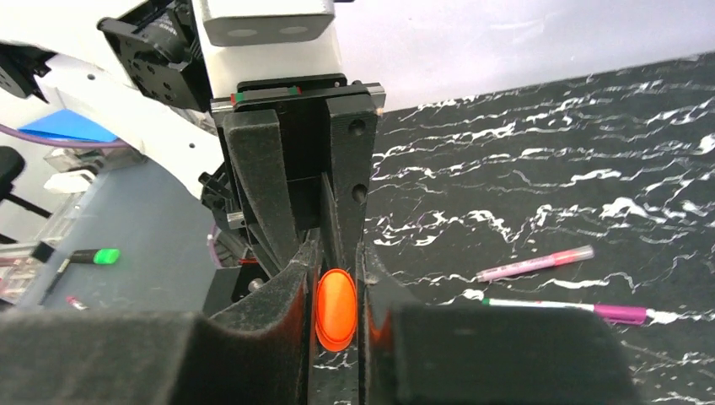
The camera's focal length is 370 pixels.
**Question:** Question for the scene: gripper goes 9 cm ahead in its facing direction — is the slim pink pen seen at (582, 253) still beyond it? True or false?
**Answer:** true

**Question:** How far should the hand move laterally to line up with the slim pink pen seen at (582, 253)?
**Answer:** Approximately 24.5 cm right.

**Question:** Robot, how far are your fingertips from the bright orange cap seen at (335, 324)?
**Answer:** My estimate: 3.1 cm.

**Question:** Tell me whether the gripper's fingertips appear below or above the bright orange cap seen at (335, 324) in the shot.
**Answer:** In the shot, the gripper's fingertips are above the bright orange cap seen at (335, 324).

